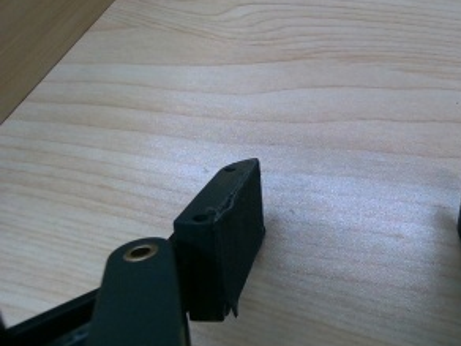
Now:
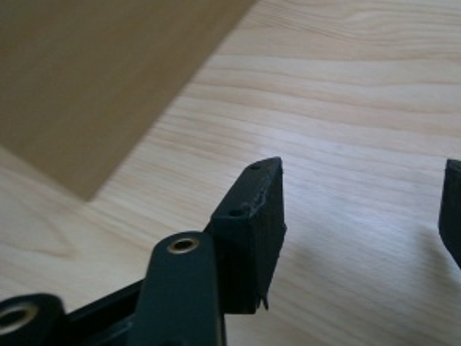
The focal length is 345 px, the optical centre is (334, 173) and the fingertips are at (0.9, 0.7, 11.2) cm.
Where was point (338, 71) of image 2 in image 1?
[210, 79]
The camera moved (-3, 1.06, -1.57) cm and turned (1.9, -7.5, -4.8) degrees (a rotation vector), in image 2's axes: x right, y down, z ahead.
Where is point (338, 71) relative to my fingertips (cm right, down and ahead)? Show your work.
Same point in image 1: (210, 79)
Lens distortion: small
Corrected for the turn = (210, 79) rotated by (-1.9, 7.5, 4.8) degrees = (267, 87)
Disparity in x = 267 − 338 = -71 px
Pixels from centre = 267 − 334 = -67 px
Depth = (focal length × move right − pixels from centre × move ahead) ÷ disparity = (345 × (-3) − (-67) × (-1.57)) ÷ (-71) = (-1035 − 105.19) ÷ (-71) = -1140.19 ÷ (-71) = 16.1 cm
Right of the camera = (x − centre x) × depth ÷ focal length = (338 − 334) × 16.1 ÷ 345 = 0.2 cm
Down from the camera = (y − centre y) × depth ÷ focal length = (71 − 173) × 16.1 ÷ 345 = -4.8 cm
From the fingertips = (right, down, depth) − fingertips = (0.2, -4.8, 16.1) − (0.9, 0.7, 11.2) = (-0.7, -5.5, 4.9) cm
Between the fingers? no
